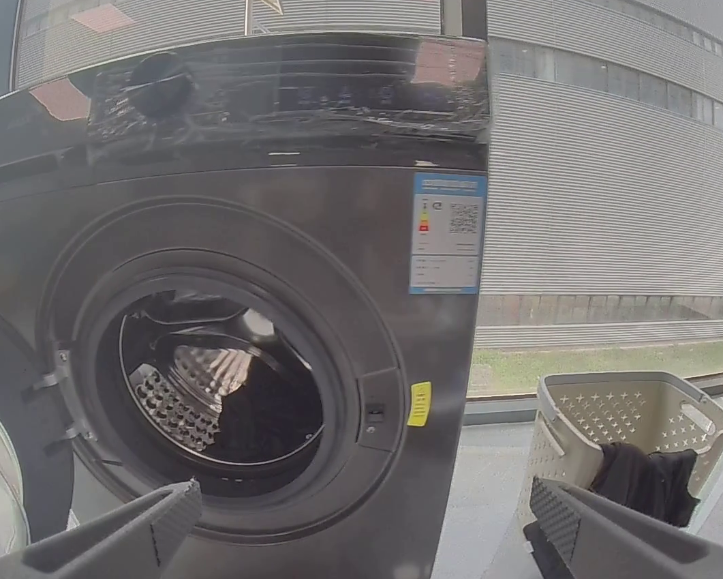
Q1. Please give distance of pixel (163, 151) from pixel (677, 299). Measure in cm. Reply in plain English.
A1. The distance is about 163.1 centimeters.

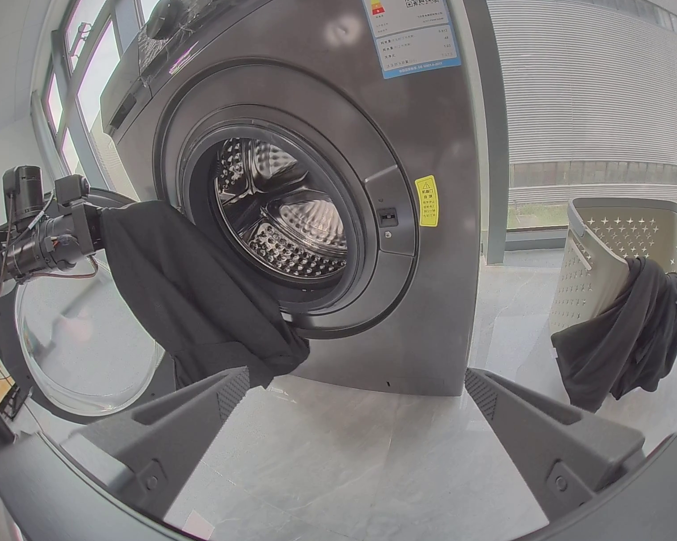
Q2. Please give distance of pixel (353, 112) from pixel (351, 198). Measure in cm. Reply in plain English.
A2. The distance is about 9.2 centimeters.

